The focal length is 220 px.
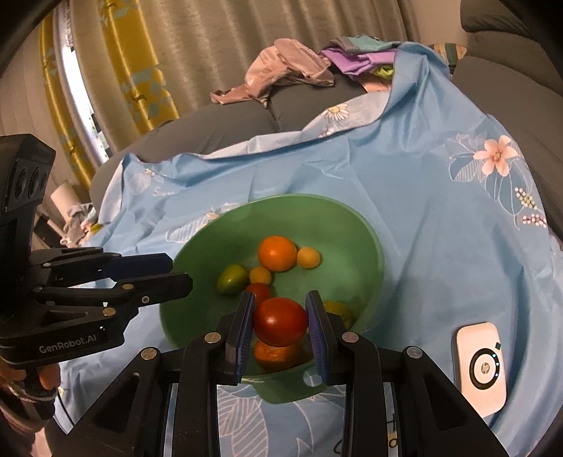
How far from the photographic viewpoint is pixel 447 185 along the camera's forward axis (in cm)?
31.1

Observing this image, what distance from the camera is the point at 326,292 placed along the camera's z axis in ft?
0.750

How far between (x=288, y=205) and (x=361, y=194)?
16.1 cm

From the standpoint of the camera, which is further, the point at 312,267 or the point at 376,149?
the point at 376,149

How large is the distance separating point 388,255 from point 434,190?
19.4 cm

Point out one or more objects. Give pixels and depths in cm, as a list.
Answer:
- red tomato (280, 321): 10.3 cm
- green bowl (366, 246): 18.1 cm
- orange (277, 253): 25.0 cm

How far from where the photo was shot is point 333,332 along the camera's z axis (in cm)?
8.4

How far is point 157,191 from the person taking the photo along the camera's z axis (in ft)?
1.941

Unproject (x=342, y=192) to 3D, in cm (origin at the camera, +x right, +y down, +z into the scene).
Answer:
(10.7, -8.4, 36.1)

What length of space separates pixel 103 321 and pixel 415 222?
0.344 metres

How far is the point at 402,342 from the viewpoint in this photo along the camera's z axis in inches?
6.54

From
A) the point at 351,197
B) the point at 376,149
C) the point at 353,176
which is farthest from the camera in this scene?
the point at 376,149

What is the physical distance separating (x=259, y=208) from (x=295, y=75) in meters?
0.474

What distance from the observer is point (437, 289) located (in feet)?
0.628

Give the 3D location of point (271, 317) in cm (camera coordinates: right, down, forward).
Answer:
(-0.5, 3.8, 10.4)

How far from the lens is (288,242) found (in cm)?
25.8

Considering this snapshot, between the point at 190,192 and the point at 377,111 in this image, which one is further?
the point at 190,192

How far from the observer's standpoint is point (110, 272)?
0.125 m
